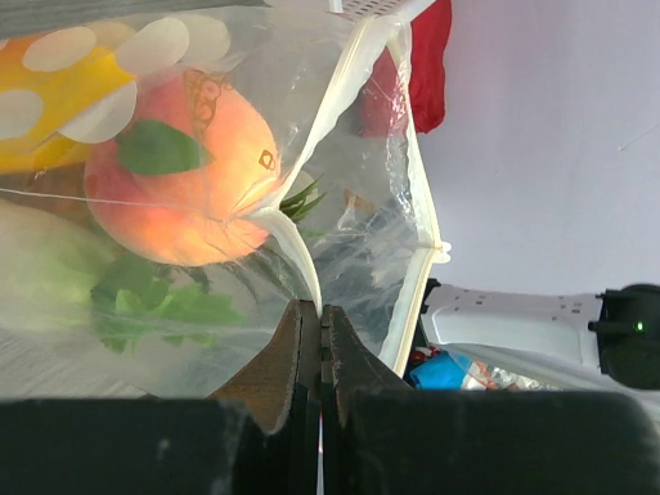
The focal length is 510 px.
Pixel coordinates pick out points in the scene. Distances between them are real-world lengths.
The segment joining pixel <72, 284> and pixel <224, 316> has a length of 6.0 centimeters.
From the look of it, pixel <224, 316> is 17.0 centimeters from the camera.
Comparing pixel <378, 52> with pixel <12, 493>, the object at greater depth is pixel <378, 52>.
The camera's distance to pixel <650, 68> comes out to 67.4 centimeters.
